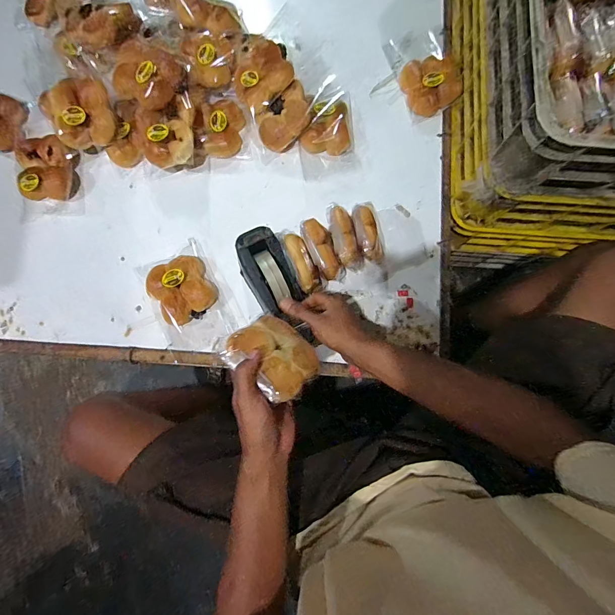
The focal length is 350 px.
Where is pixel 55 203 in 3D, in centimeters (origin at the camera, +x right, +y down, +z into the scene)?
(-48.2, -19.8, 66.6)

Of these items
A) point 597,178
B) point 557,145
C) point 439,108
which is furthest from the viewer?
point 439,108

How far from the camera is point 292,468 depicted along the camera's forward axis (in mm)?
477

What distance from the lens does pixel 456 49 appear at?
718mm

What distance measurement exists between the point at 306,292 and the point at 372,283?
0.537ft

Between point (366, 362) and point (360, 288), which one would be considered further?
point (360, 288)

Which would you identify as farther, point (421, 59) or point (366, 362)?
point (421, 59)

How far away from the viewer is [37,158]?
2.182 feet

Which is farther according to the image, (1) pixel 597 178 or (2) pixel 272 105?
(2) pixel 272 105

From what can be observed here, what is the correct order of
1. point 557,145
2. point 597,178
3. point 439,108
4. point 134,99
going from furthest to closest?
point 439,108
point 134,99
point 597,178
point 557,145

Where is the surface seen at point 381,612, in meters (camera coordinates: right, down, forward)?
(0.057, 0.236, 0.269)

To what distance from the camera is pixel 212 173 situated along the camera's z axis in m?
0.690

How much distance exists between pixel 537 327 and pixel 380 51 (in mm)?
642

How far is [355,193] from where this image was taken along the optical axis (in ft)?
2.247

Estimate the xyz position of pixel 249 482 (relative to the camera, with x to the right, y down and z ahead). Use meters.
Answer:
(-0.062, 0.186, 0.371)

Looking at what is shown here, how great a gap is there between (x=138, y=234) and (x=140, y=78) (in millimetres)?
267

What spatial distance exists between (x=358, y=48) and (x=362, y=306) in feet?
1.813

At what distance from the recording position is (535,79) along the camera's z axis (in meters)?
0.435

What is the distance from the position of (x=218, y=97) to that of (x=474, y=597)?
805 millimetres

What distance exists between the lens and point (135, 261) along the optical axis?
2.170ft

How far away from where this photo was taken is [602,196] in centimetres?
52.8

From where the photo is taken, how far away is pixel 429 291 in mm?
662

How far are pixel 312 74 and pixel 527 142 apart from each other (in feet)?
1.523
